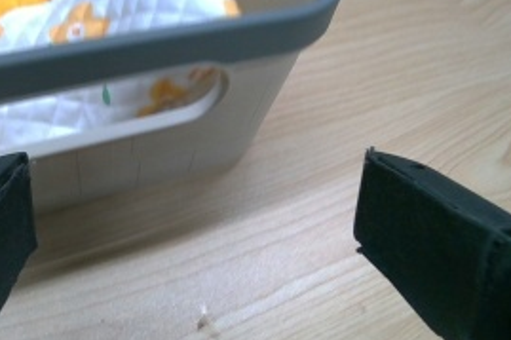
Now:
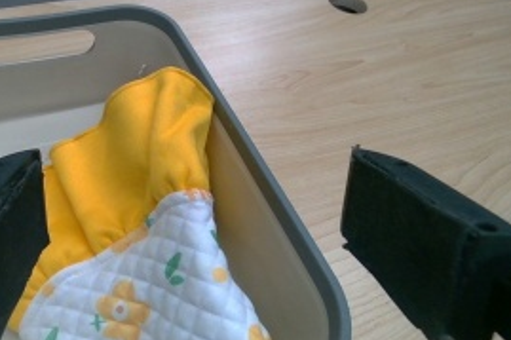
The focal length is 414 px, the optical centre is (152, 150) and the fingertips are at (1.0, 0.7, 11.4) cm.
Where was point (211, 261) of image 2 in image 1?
out of view
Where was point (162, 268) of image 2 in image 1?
out of view
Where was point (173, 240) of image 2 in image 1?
out of view
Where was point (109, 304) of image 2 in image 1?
[64, 31]
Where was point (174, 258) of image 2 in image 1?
out of view
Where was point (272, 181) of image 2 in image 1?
out of view
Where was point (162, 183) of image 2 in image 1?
out of view
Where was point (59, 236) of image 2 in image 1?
out of view
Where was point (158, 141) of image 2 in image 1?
out of view
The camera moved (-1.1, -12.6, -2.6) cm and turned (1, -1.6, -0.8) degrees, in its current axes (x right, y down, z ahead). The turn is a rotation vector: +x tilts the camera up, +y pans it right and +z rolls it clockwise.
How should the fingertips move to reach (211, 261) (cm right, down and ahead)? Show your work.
Same point in image 1: out of view, so can't triangulate
Depth ≈ 18.1 cm
Right of the camera = (x - centre x) × depth / focal length = (211 - 152) × 18.1 / 414 = 2.6 cm
Down from the camera = (y - centre y) × depth / focal length = (261 - 150) × 18.1 / 414 = 4.9 cm
From the fingertips = (right, down, depth) - fingertips = (2.6, 4.9, 18.1) - (1.0, 0.7, 11.4) = (1.6, 4.2, 6.7) cm
Would the fingertips close on that exact spot? no
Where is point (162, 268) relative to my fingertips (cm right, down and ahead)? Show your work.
Same point in image 1: out of view, so can't triangulate
Depth ≈ 19.4 cm
Right of the camera = (x - centre x) × depth / focal length = (162 - 152) × 19.4 / 414 = 0.5 cm
Down from the camera = (y - centre y) × depth / focal length = (268 - 150) × 19.4 / 414 = 5.5 cm
From the fingertips = (right, down, depth) - fingertips = (0.5, 5.5, 19.4) - (1.0, 0.7, 11.4) = (-0.5, 4.8, 8.0) cm
Would the fingertips close on that exact spot? no
